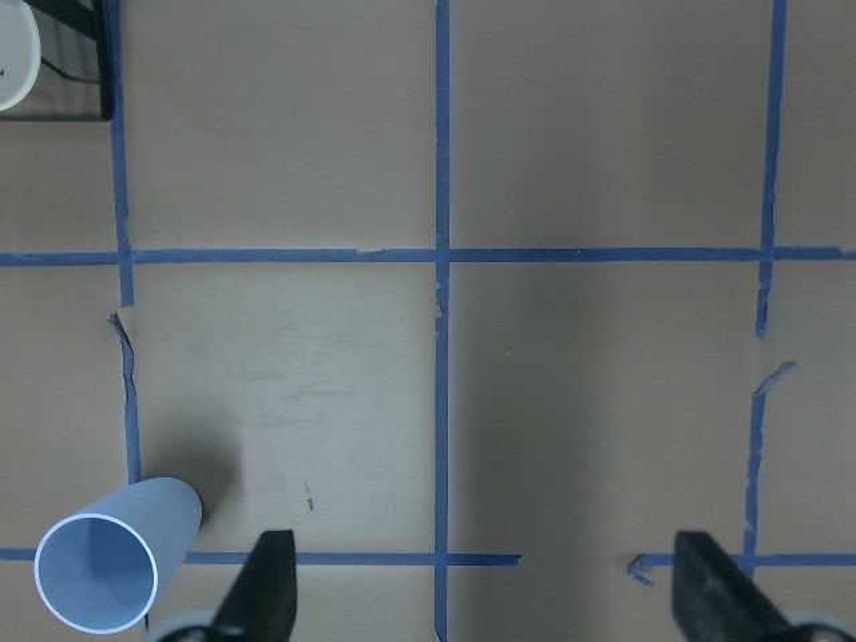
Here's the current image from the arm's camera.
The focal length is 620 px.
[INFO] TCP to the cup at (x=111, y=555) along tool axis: 10.7 in
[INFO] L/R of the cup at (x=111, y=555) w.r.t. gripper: Left
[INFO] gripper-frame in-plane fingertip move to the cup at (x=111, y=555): Left 9.7 in, down 5.6 in
